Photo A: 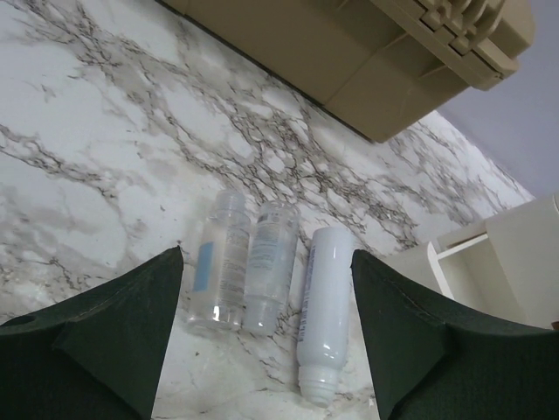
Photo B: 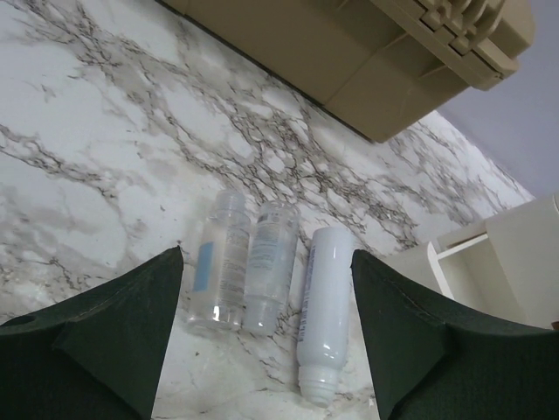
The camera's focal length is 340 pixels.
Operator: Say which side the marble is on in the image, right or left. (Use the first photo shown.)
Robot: Left
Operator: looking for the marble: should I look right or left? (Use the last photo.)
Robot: Left
